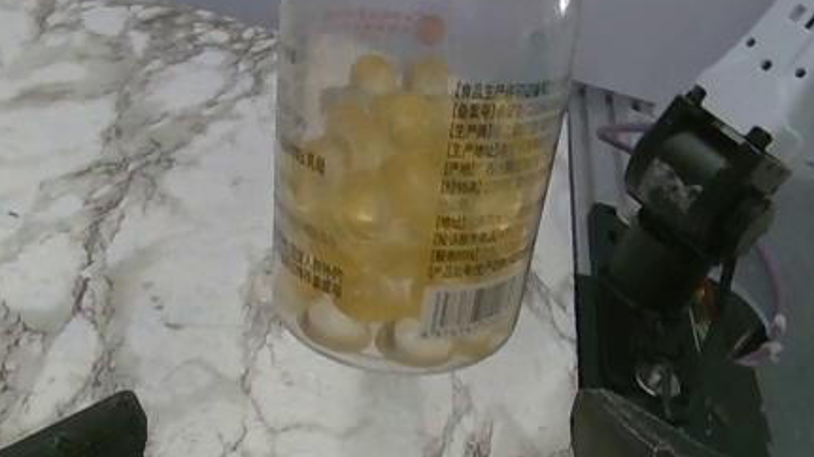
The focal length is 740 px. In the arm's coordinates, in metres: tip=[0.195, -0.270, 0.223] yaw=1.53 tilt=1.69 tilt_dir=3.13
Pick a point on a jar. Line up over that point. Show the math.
Jar: at (427, 40)
Spot straight below the gripper: (358, 407)
Offset right in the picture: about -0.002 m
Offset up in the picture: about 0.007 m
Picture right, in the arm's axes = (cos(yaw), sin(yaw)) = (cos(1.53), sin(1.53)) = (0.041, 0.999)
Picture up, in the arm's axes = (-sin(yaw), cos(yaw)) = (-0.999, 0.041)
Move = offset right * picture right + offset up * picture up = -0.002 * (0.041, 0.999) + 0.007 * (-0.999, 0.041) = (-0.007, -0.002) m
Goal = tip + move = (0.195, -0.270) + (-0.007, -0.002) = (0.188, -0.272) m
Length of the move = sqrt((-0.007)^2 + (-0.002)^2) = 0.007 m
Lined up before the move (within 0.02 m)? 0.007 < 0.02, so yes
